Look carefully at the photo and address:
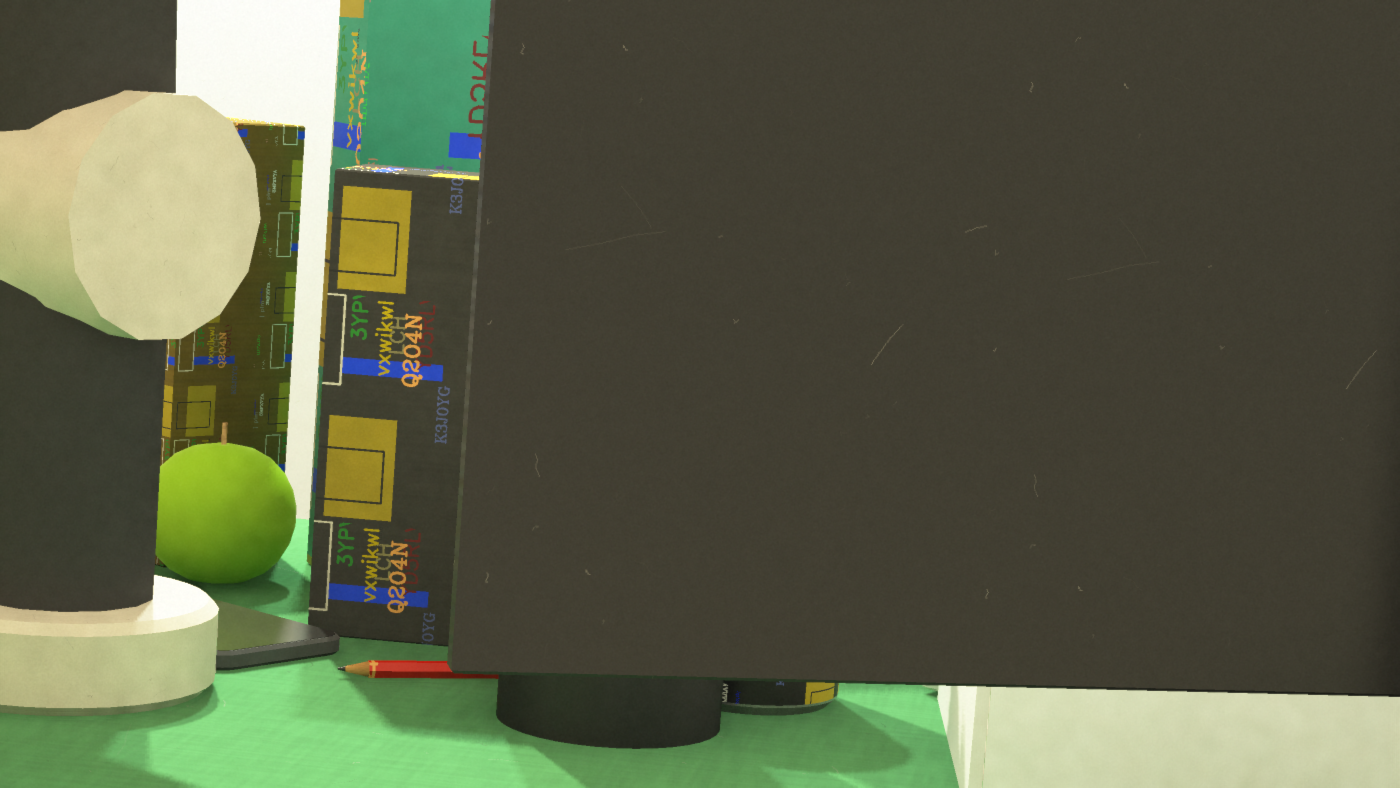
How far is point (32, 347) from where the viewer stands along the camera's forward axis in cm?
106.8

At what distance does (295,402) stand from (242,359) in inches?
20.27

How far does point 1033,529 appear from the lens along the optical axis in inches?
30.73

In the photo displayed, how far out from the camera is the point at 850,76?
2.469 feet

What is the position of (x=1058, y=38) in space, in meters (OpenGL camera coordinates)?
(0.096, 0.095, -0.764)

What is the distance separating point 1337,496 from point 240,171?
47.3cm

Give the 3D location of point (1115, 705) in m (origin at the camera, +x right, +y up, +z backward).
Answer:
(0.147, -0.110, -1.012)

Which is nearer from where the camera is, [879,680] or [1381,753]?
[879,680]

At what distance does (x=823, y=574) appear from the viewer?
76.9 cm

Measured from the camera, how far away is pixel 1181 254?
780mm

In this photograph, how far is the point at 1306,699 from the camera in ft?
3.315

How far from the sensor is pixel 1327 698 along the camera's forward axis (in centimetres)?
101.0

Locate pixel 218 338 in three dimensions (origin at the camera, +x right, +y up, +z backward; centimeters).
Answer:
(-23.0, 2.7, -137.1)

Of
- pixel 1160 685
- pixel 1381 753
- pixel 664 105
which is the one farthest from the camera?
pixel 1381 753

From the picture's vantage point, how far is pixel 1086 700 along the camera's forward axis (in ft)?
3.322

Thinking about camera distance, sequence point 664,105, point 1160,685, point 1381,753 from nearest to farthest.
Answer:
point 664,105 < point 1160,685 < point 1381,753

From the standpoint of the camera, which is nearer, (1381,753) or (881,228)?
(881,228)

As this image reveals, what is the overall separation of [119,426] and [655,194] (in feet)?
1.314

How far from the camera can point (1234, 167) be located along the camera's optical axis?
0.780 metres

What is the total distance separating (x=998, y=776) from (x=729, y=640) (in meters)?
0.278

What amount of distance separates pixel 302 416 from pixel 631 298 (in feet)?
3.853

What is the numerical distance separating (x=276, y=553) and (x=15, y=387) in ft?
0.893

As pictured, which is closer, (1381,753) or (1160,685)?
(1160,685)
